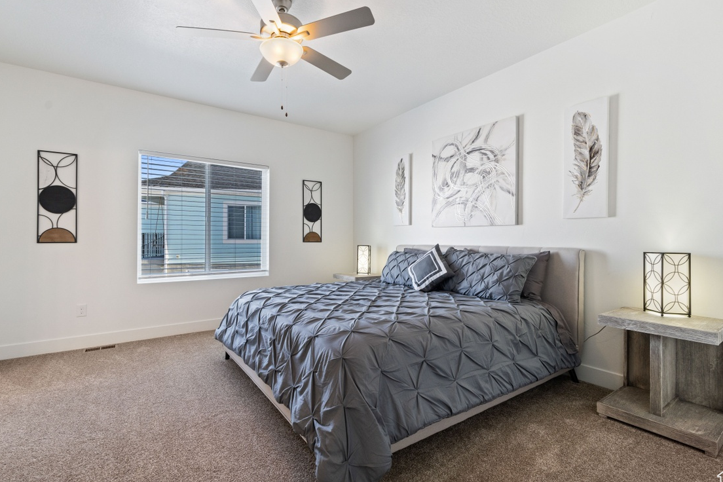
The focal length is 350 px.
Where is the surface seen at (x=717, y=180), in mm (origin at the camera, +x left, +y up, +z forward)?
(-2115, 362, 2144)

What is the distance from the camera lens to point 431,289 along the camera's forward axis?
3055 mm

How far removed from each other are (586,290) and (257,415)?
251 centimetres

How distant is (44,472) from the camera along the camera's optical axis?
163 cm

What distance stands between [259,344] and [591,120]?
2.87 m

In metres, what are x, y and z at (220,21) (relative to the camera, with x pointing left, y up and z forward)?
(1.02, 1.58, 2.49)

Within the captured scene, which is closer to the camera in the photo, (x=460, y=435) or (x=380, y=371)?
(x=380, y=371)

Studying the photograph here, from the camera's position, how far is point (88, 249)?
3472mm

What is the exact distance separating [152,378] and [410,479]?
2.17 m

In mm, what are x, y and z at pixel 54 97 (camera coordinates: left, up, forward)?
(2948, 1375, 3286)

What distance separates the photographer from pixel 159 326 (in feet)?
12.7

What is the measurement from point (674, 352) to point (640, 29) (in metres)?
2.15

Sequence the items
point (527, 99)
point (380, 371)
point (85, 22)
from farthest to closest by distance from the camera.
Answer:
point (527, 99) > point (85, 22) > point (380, 371)

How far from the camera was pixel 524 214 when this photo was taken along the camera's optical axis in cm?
315

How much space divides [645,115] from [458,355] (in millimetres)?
2098

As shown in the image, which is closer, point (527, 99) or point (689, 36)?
point (689, 36)

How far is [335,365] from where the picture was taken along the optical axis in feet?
5.06

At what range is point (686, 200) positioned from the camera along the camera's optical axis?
89.0 inches

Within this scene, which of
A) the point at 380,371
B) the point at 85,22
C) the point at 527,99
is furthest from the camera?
the point at 527,99

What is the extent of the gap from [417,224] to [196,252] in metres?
2.67

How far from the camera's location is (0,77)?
306 cm

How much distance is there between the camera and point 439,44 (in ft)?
9.33
